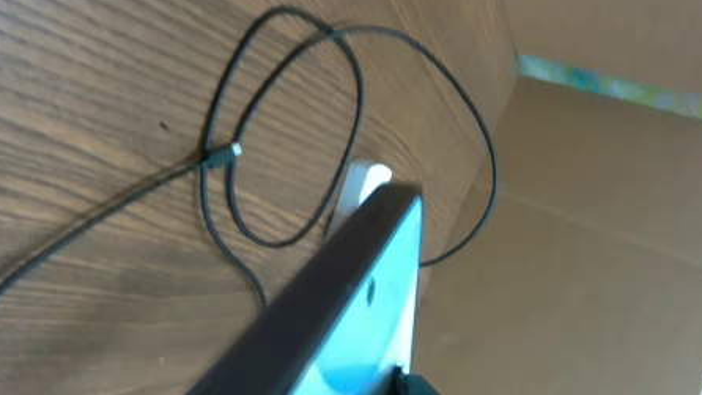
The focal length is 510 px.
Give me the depth of pixel column 85, row 172. [centimetres] -> 26.7
Give me the depth of pixel column 543, row 121. [centimetres] -> 90.5
Give me the depth of pixel column 387, row 121. [centimetres] -> 55.5
